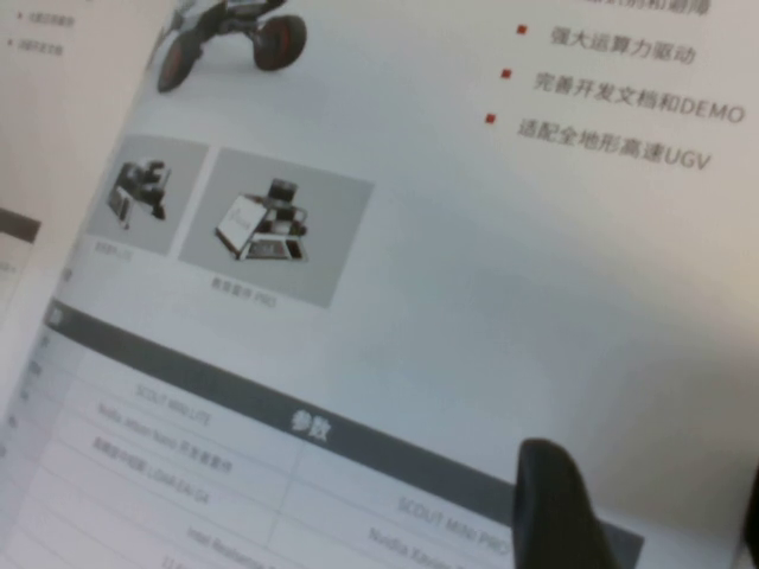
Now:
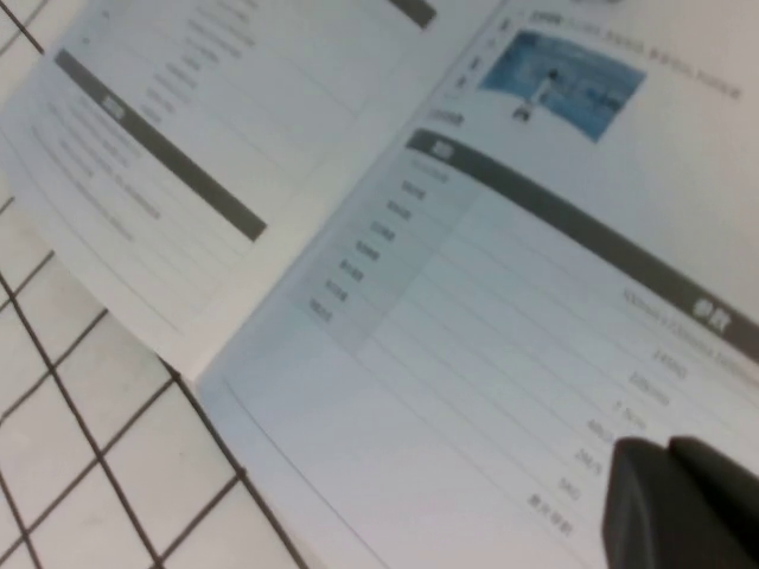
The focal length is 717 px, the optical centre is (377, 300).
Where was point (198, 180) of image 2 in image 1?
out of view
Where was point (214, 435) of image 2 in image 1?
out of view
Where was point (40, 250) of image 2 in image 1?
out of view
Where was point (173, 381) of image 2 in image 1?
out of view
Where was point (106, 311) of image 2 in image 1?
out of view
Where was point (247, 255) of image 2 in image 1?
out of view
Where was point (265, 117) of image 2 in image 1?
out of view
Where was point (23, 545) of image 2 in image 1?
out of view
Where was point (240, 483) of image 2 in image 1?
out of view
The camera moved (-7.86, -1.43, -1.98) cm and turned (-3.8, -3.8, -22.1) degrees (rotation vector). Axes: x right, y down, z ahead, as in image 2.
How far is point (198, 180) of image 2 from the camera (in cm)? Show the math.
In image 1: out of view, so can't triangulate
Depth by eye ≈ 27.3 cm
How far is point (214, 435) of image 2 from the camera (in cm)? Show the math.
In image 1: out of view, so can't triangulate
Depth by eye ≈ 25.8 cm
